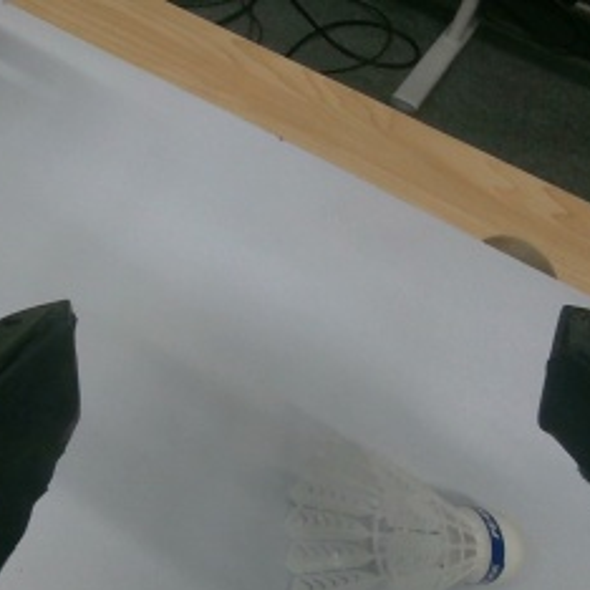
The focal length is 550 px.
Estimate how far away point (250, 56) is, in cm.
38.1
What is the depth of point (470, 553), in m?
0.18
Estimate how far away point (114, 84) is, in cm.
31.6
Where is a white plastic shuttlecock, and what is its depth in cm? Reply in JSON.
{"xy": [434, 548], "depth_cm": 17.7}
